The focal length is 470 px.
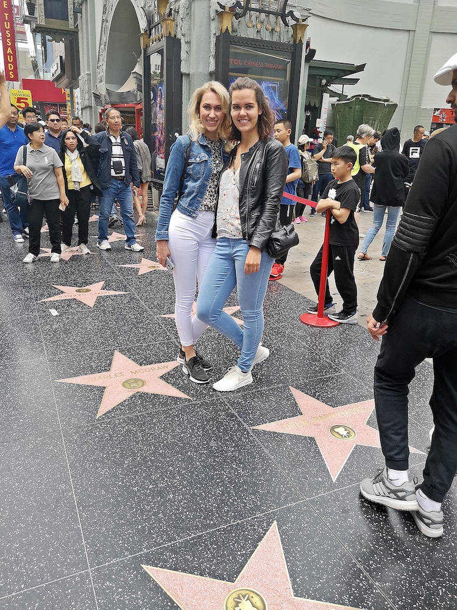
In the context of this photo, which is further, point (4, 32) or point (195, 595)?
point (4, 32)

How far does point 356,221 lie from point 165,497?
3215mm

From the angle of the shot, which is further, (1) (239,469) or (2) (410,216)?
(1) (239,469)

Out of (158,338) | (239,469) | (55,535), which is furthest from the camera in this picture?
(158,338)

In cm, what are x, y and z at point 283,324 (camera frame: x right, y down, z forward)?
(55, 20, 470)

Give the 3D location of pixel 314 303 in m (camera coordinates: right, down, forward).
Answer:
(0.97, -0.02, 5.35)

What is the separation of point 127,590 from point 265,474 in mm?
935

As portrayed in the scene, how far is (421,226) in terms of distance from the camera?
179cm

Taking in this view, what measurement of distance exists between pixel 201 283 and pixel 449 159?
6.06ft

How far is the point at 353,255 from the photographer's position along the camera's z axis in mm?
4578

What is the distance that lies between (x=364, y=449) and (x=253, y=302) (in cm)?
112

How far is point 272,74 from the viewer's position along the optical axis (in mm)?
9727

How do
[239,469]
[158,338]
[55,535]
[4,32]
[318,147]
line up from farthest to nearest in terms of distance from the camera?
[4,32]
[318,147]
[158,338]
[239,469]
[55,535]

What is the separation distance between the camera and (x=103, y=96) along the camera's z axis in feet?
56.1

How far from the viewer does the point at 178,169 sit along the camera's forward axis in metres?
3.02

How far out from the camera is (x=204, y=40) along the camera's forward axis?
9.80m

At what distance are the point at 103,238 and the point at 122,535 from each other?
19.8 feet

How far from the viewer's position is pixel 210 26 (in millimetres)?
9734

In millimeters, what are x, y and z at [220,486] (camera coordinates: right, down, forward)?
(-42, 935, 2441)

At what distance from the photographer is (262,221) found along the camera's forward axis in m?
2.87

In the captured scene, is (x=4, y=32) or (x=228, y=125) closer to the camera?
(x=228, y=125)

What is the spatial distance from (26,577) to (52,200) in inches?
210

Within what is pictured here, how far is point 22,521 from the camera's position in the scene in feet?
7.18
